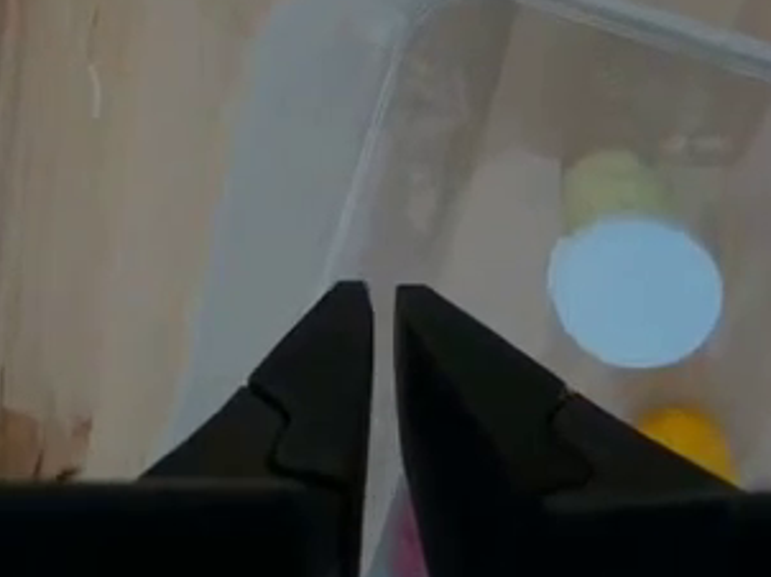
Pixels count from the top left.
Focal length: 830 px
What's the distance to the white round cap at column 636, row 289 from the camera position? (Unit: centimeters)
14.1
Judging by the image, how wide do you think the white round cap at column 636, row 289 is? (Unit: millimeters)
28
